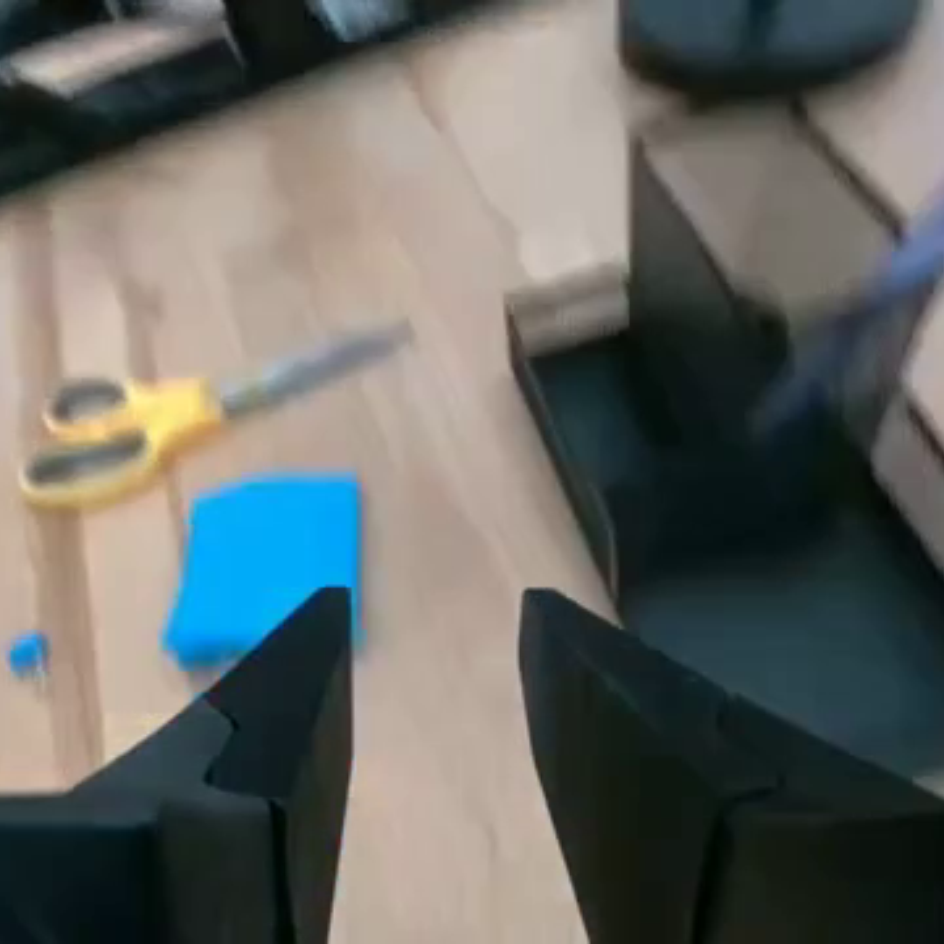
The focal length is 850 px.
Were the photo reflected across its horizontal midline, where would the organizer seen at x=767, y=499 end up, right or left? Answer: Right
Scanning sideways across the image, starting from which edge, right or left, would the organizer seen at x=767, y=499 turn up sooner? Answer: Right
If a tag for the gripper must sit beside it facing away from the pen seen at x=877, y=289, should it go on the gripper's right or left side? Answer: Left
